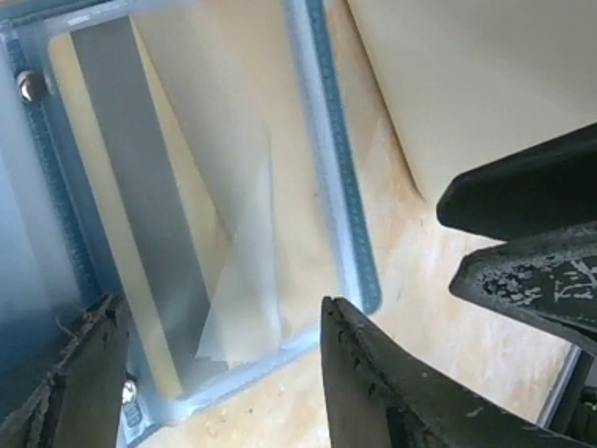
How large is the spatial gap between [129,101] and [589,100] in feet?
0.51

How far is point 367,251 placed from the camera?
18.9 cm

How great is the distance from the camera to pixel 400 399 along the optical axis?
0.300 ft

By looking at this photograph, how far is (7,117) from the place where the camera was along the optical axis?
123mm

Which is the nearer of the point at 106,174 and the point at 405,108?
the point at 106,174

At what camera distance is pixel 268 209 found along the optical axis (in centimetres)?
16.4

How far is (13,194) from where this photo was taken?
125mm

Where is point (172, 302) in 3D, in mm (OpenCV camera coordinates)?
(-28, 17, 150)

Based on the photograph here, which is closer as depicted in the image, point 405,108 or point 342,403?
point 342,403

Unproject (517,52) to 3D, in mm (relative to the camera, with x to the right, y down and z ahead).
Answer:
(68, -54, 224)

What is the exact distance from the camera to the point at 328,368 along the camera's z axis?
0.14m

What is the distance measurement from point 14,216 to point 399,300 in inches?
7.24

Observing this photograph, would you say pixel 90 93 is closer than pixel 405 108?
Yes

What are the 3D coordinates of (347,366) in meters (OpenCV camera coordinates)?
(0.008, 0.024, 0.119)

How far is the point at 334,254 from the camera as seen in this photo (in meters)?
0.18

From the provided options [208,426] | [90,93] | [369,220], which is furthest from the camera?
[369,220]

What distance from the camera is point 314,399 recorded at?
231 mm

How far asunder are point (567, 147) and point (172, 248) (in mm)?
91

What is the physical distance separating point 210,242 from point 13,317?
0.05 m

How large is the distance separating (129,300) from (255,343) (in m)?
0.04

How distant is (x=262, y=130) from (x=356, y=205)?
0.04 meters

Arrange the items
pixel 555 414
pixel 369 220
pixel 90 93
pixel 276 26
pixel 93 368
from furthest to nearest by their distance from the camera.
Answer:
pixel 555 414 → pixel 369 220 → pixel 276 26 → pixel 90 93 → pixel 93 368

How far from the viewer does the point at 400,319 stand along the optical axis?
282 mm
